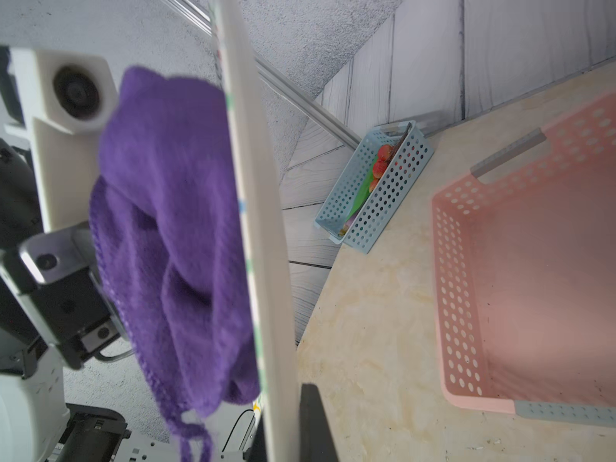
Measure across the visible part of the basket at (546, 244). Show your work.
Real span ~ 29.0 cm
Edges: (543, 127), (543, 419)
Span in pixels = 419 - 127 = 292 px
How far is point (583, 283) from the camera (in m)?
0.275
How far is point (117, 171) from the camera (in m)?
0.082
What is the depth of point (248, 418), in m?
0.602
